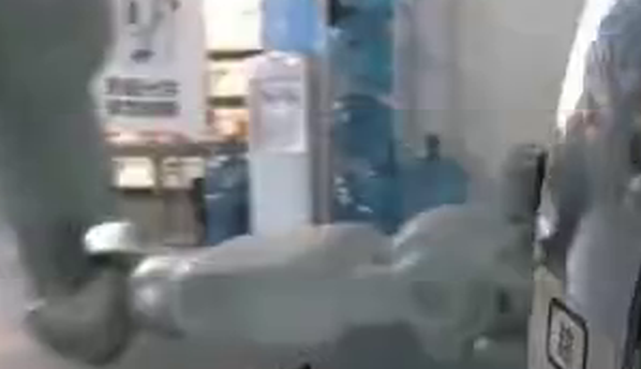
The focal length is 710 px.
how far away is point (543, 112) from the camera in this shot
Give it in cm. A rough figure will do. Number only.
343
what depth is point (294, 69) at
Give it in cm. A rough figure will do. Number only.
362
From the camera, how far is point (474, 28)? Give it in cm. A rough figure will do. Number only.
356
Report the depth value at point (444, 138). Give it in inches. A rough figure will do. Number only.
144
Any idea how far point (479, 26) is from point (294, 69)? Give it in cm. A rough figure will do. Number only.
95
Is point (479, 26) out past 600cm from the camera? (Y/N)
N
